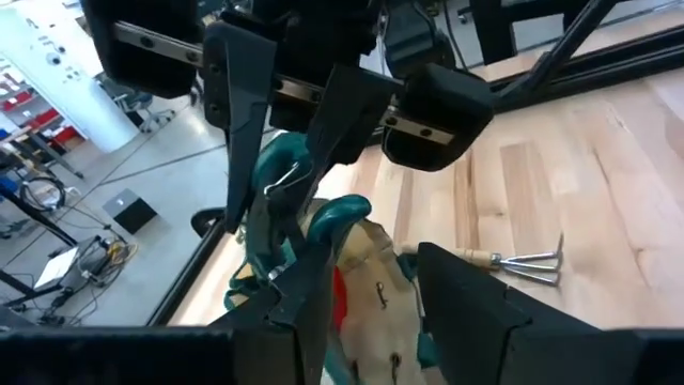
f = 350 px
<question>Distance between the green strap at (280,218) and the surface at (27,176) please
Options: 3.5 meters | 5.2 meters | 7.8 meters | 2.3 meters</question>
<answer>3.5 meters</answer>
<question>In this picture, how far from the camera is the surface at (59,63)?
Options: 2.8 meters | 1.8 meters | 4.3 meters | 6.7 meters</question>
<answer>4.3 meters</answer>
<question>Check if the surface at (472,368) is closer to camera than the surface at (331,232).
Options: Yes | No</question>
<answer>Yes</answer>
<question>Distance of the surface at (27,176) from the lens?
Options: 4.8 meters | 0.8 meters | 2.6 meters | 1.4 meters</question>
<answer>2.6 meters</answer>
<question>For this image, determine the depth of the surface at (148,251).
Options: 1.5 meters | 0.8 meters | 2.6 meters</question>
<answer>2.6 meters</answer>
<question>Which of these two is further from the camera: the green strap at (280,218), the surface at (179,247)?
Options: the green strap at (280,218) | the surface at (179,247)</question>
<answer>the surface at (179,247)</answer>
